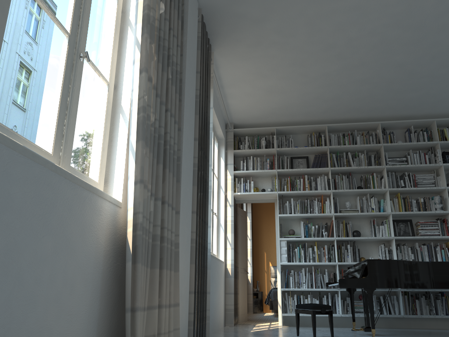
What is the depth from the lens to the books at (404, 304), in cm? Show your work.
Edges: (402, 291), (406, 314)
Real span parallel to the image plane ≈ 34.1 cm
Span in the image = √((406 - 402)² + (314 - 291)²) = 23 px
Focal length ≈ 390 px
Distance from the camera = focal length × real span / span in the image = 390 × 34.1 / 23 = 578.2 cm
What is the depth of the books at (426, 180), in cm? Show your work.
Edges: (415, 180), (434, 181)
Real span parallel to the image plane ≈ 29.6 cm
Span in the image = √((434 - 415)² + (181 - 180)²) = 19 px
Distance from the camera = focal length × real span / span in the image = 390 × 29.6 / 19 = 607.6 cm
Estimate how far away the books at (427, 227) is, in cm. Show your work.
Edges: (416, 227), (438, 226)
Real span parallel to the image plane ≈ 33.7 cm
Span in the image = √((438 - 416)² + (227 - 226)²) = 22 px
Distance from the camera = focal length × real span / span in the image = 390 × 33.7 / 22 = 597.4 cm
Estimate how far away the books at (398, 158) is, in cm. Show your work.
Edges: (388, 158), (406, 158)
Real span parallel to the image plane ≈ 29.2 cm
Span in the image = 406 - 388 = 18 px
Distance from the camera = focal length × real span / span in the image = 390 × 29.2 / 18 = 632.7 cm
